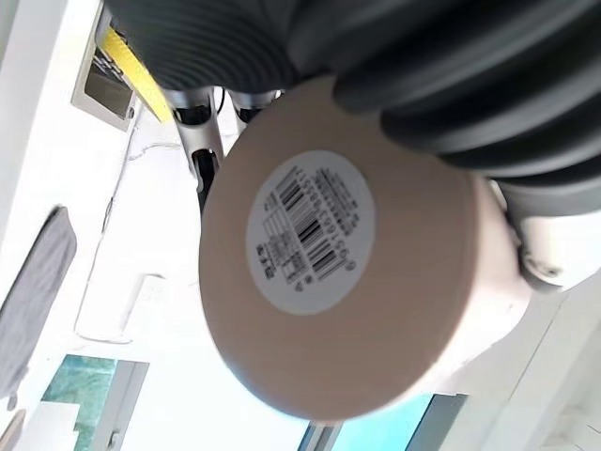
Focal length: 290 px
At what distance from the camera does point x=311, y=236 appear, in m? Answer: 0.082 metres
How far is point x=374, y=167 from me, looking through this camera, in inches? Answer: 2.8 inches
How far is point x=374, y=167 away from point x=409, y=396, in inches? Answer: 2.2 inches
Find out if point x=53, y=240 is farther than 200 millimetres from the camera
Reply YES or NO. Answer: YES
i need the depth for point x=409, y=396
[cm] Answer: 6.8 centimetres
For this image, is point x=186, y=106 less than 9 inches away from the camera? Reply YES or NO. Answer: YES
